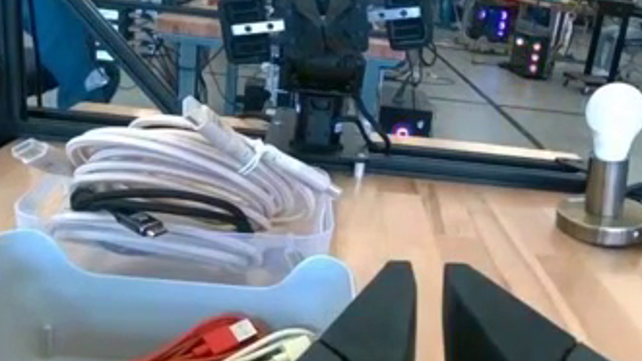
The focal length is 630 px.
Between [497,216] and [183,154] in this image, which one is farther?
[497,216]

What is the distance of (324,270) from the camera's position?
14.35 inches

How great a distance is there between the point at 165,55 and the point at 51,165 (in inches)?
65.25

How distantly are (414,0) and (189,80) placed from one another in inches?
57.27

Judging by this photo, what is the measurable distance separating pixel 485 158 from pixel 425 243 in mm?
258

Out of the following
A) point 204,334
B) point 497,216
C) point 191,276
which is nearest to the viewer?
point 204,334

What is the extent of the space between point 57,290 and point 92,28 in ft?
1.416

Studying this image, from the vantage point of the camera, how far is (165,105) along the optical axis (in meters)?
0.749

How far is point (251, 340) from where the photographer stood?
348 mm

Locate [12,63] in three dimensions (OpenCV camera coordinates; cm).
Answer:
(-34.0, -13.0, 72.7)

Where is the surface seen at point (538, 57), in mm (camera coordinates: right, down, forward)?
(1741, -986, 4919)

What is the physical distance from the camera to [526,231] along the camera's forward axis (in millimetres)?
633

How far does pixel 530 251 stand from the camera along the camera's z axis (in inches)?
23.15

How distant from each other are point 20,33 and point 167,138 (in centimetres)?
44.8

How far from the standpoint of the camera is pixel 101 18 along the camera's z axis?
28.14 inches

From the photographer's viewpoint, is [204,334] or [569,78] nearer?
[204,334]

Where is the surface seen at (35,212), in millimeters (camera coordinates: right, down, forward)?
(-168, 19, 389)

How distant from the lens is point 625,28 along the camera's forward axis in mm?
4574

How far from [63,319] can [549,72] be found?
16.672 feet

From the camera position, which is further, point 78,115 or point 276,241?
point 78,115

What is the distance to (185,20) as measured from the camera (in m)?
1.908

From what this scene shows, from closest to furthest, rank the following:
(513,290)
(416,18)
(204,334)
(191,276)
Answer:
(204,334), (191,276), (513,290), (416,18)

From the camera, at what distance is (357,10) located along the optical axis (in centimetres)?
56.9
